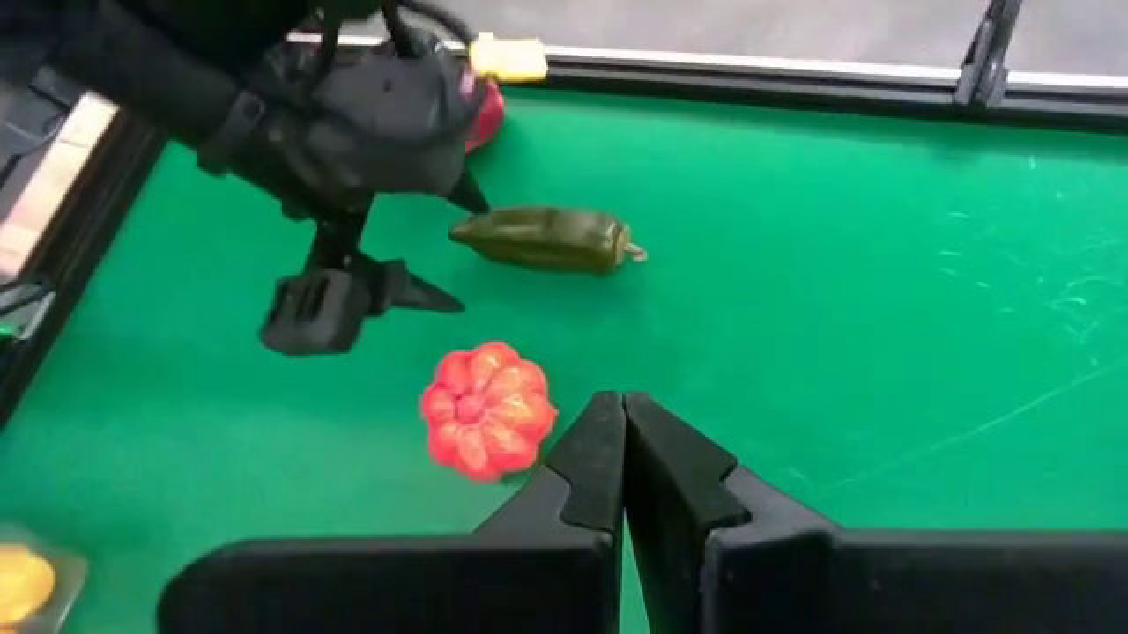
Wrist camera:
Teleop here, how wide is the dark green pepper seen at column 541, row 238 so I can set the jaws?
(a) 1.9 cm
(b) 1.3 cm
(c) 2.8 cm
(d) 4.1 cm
d
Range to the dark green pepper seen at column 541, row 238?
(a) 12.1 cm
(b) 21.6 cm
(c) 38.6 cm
c
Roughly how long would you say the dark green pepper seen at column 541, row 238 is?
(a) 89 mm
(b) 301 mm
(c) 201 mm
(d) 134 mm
d
